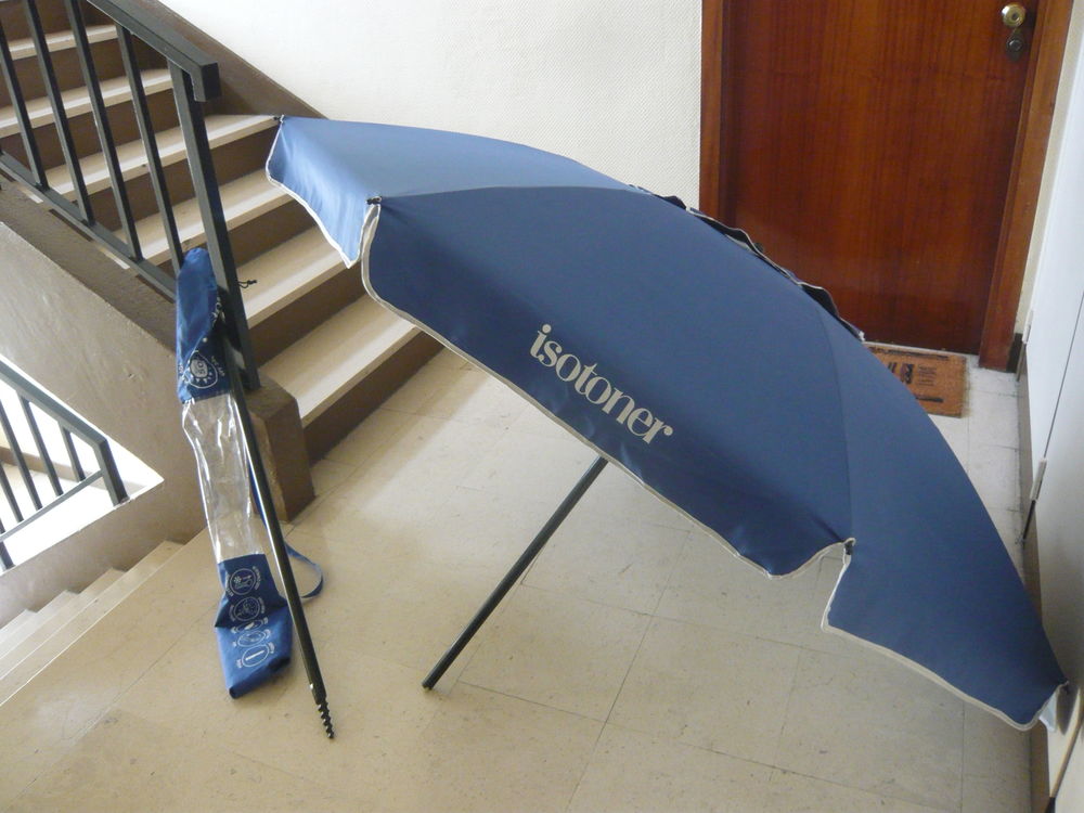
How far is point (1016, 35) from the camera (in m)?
2.285
